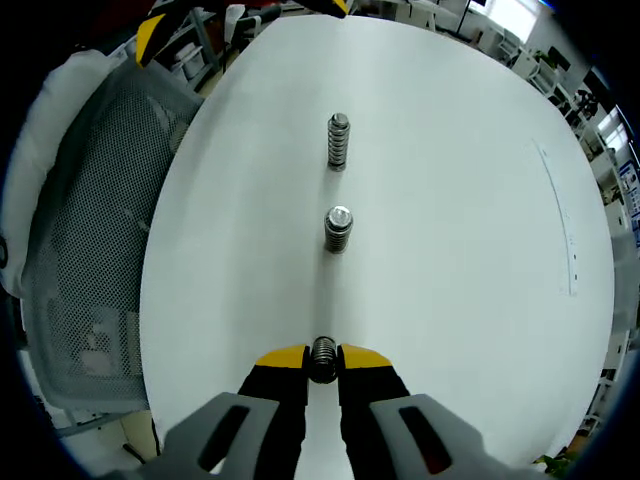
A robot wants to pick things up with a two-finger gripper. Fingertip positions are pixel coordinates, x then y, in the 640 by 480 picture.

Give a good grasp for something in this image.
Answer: [[315, 136], [363, 156]]

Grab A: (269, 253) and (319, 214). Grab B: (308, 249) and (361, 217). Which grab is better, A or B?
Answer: B

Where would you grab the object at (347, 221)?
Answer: [[309, 231], [365, 239]]

